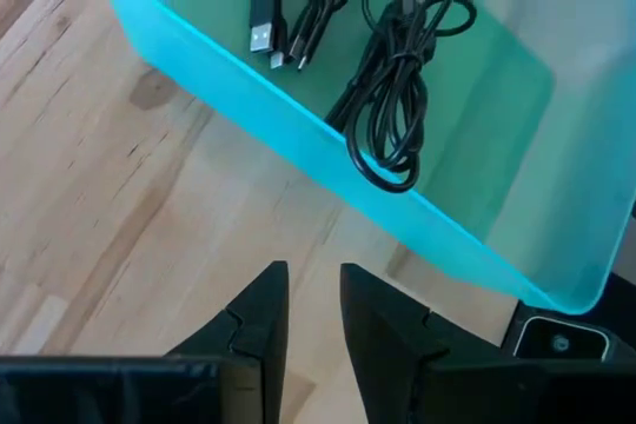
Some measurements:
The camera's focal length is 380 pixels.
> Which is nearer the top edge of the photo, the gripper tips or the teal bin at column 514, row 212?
the teal bin at column 514, row 212
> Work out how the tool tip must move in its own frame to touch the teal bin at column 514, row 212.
141 mm right; 26 mm down; 132 mm forward
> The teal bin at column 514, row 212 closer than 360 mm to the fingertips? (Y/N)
Y
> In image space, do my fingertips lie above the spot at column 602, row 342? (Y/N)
Y
